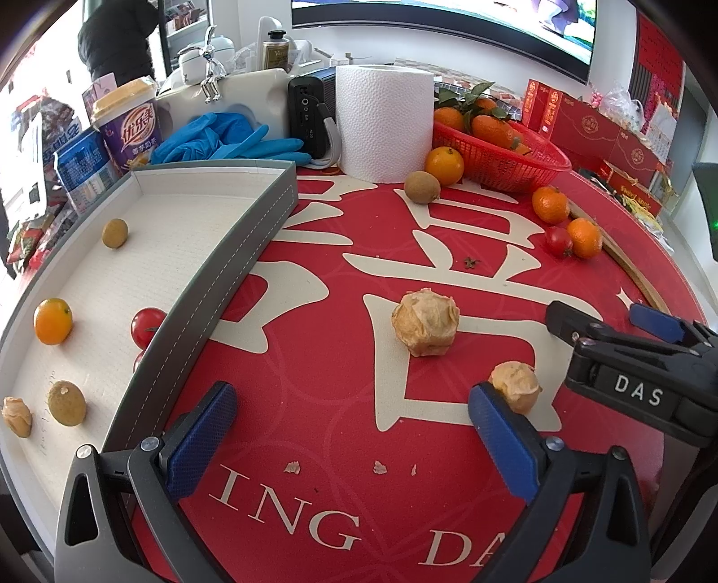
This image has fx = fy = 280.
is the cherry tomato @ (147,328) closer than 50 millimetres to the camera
nope
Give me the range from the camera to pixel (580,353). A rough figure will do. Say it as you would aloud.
seventy-four millimetres
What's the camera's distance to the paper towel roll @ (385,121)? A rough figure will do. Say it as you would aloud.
one hundred seventy millimetres
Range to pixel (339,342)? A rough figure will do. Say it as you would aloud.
one hundred twenty-nine millimetres
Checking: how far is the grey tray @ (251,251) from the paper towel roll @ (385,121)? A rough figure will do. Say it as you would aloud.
one hundred thirty-five millimetres
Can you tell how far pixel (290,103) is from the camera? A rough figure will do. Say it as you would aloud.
one hundred ninety-nine millimetres
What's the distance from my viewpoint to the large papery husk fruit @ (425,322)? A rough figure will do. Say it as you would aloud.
one hundred eight millimetres
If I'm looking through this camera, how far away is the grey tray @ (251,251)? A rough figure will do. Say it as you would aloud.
one hundred forty-nine millimetres
